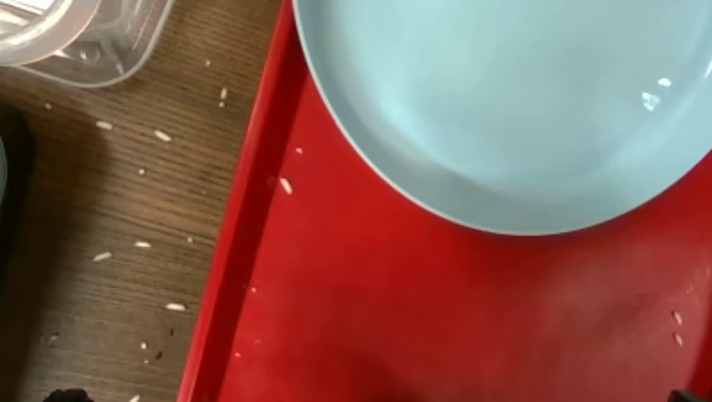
(1) Can you tell me which is farther away, pixel x=288, y=99 or pixel x=593, y=383?
Solution: Pixel x=593, y=383
(2) How far does the camera sit from pixel x=282, y=115?
Solution: Approximately 0.209 m
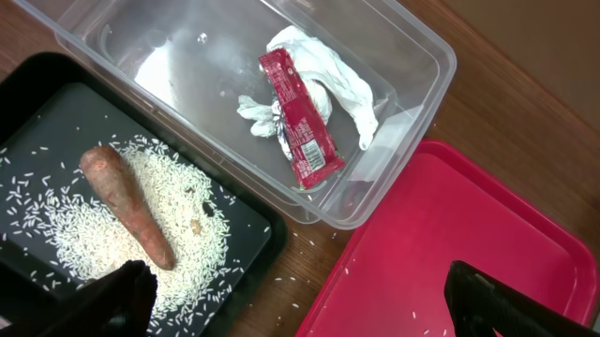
(3) How far does the camera sit from the red-and-white wrapper located at x=300, y=116?
Solution: Approximately 0.295 m
